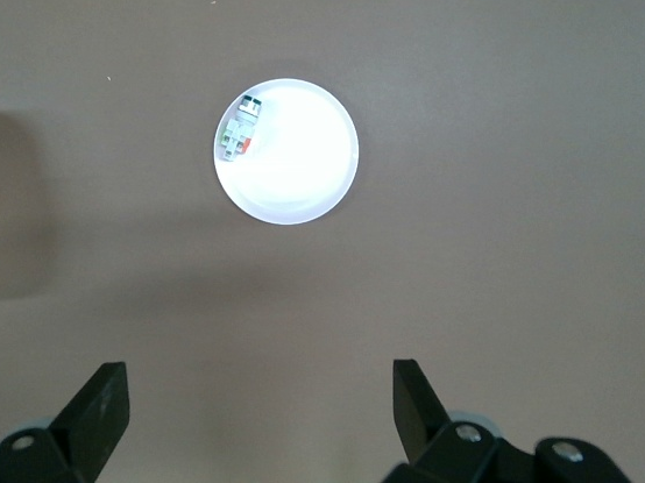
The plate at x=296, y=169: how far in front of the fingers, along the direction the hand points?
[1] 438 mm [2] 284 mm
[1]
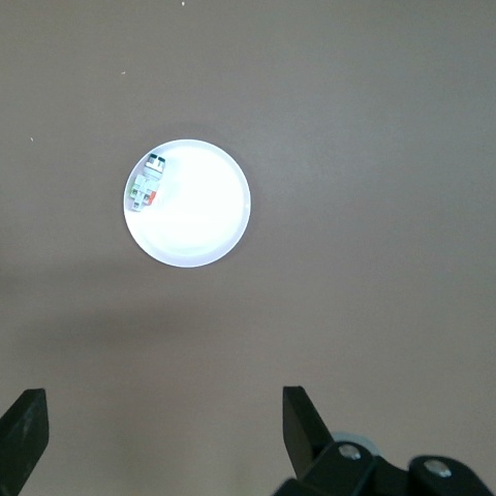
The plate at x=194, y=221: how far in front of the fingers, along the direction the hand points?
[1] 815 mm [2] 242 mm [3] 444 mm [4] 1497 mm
[3]
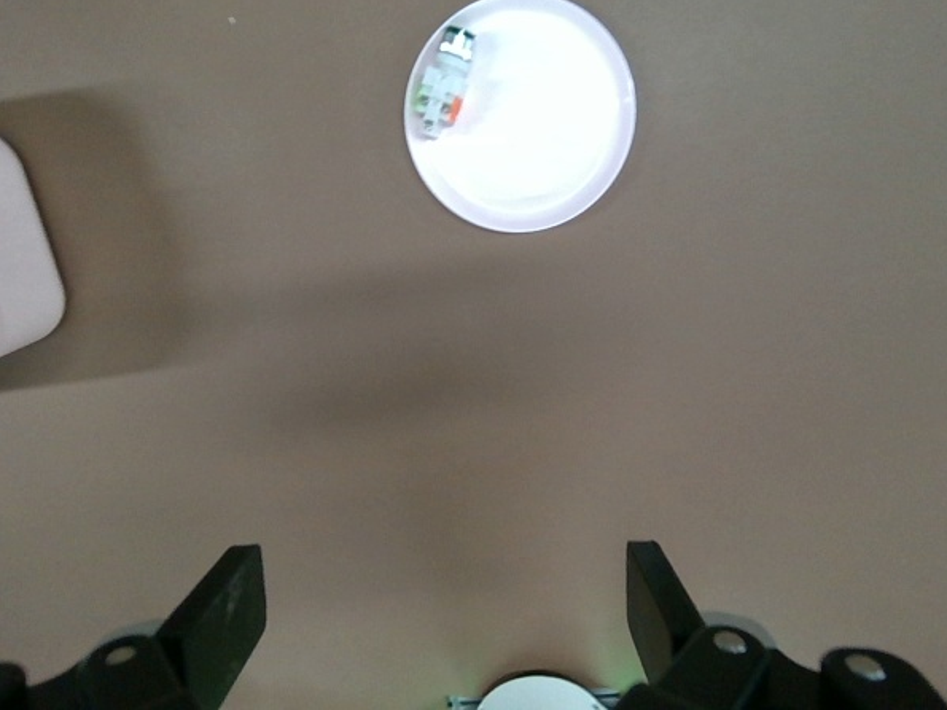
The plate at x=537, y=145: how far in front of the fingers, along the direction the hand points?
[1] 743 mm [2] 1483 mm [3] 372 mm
[3]
